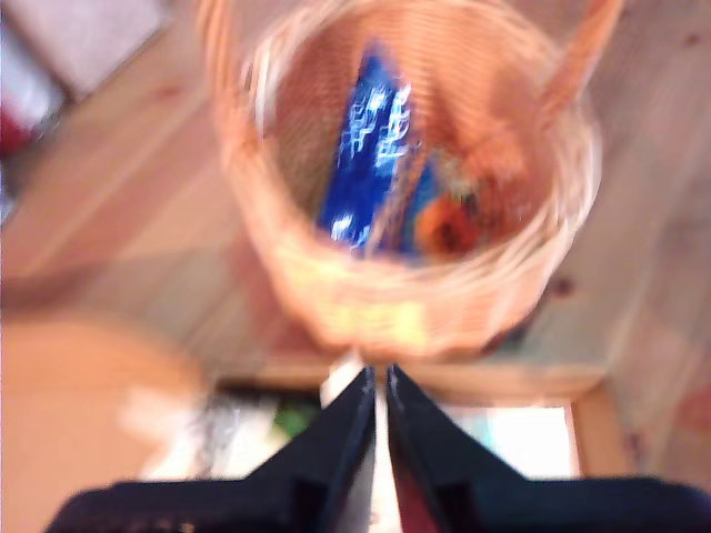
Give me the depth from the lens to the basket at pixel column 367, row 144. About 24.8 cm.
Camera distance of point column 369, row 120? Estimated at 25.0 cm.
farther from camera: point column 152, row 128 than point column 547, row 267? yes
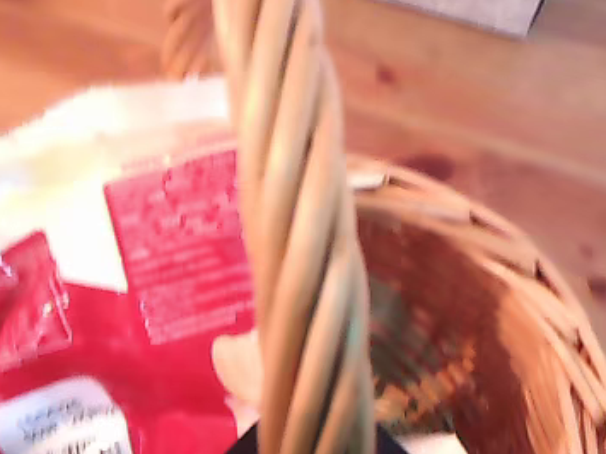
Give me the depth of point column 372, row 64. About 47.0 cm.
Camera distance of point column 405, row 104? Estimated at 45.3 cm.
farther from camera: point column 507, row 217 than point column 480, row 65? no
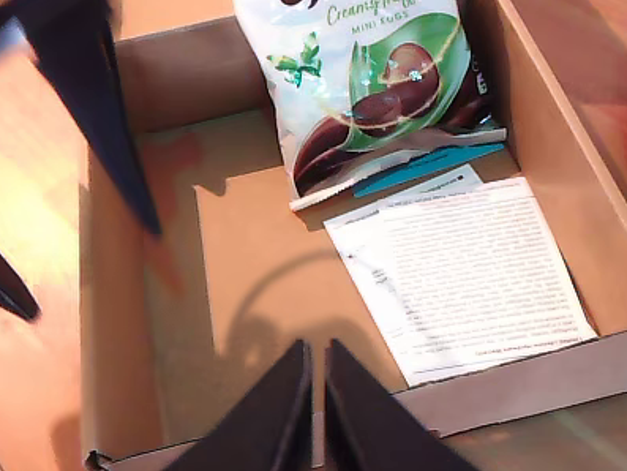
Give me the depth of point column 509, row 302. About 31.4 cm.
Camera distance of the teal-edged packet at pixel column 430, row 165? Estimated at 35.7 cm.
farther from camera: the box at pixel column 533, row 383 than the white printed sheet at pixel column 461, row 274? no
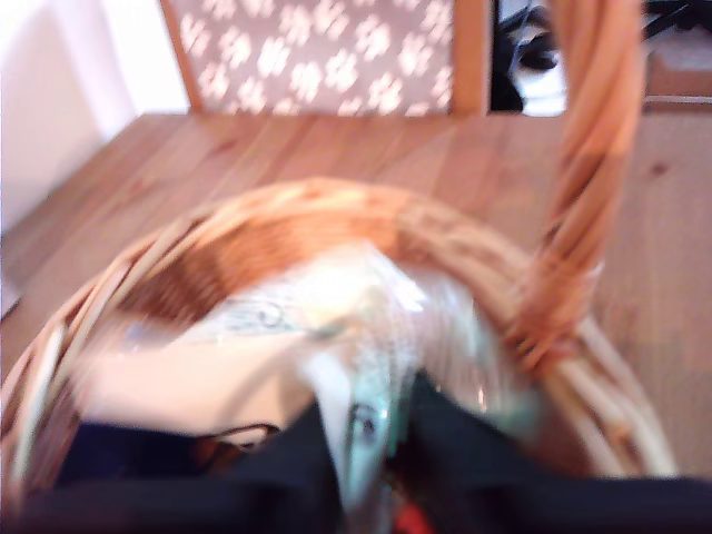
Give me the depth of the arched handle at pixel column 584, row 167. About 9.7 cm.
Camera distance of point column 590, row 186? Estimated at 9.9 cm.
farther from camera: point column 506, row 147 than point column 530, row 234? yes
